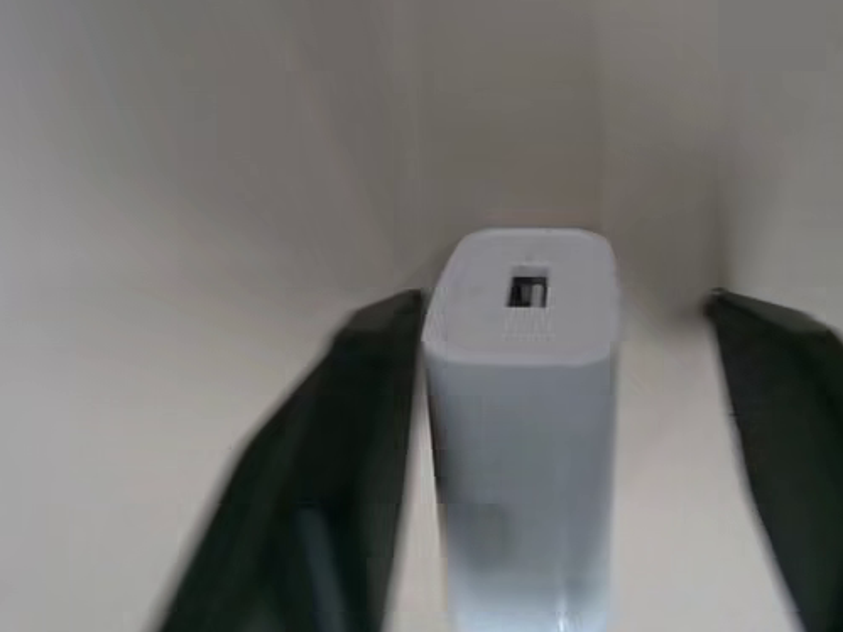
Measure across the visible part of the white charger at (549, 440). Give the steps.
Actual size ≈ 2.3 cm
Opposite edges: (433, 440), (614, 440)
Size in the image = 614 − 433 = 181 px
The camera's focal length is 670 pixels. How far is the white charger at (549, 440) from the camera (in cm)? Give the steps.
Distance = focal length × actual size ÷ size in the image = 670 × 2.3 ÷ 181 = 8.5 cm
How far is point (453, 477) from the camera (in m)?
0.09
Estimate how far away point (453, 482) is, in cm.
8.7
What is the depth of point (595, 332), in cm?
8.2
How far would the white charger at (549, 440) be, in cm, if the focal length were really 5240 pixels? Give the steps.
Distance = focal length × actual size ÷ size in the image = 5240 × 2.3 ÷ 181 = 66.6 cm
